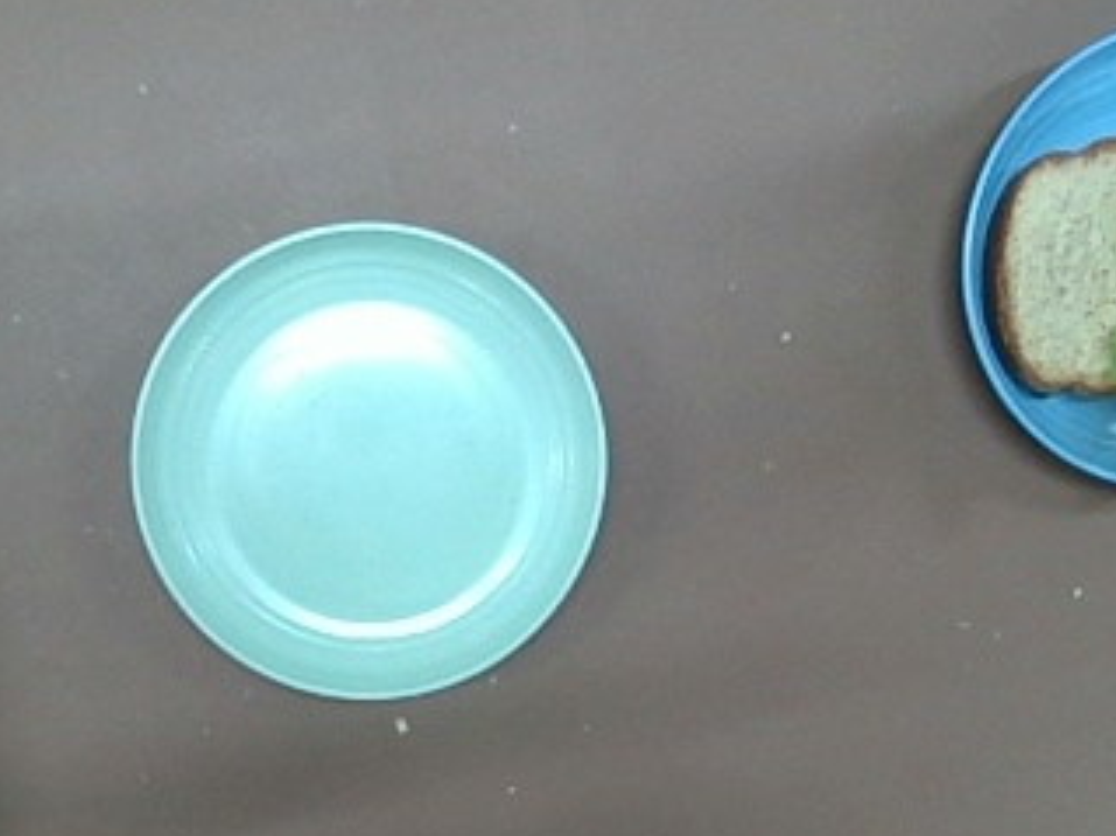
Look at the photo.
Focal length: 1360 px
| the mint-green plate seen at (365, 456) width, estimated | 196 mm |
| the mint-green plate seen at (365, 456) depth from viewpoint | 583 mm |
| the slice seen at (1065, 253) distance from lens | 570 mm |
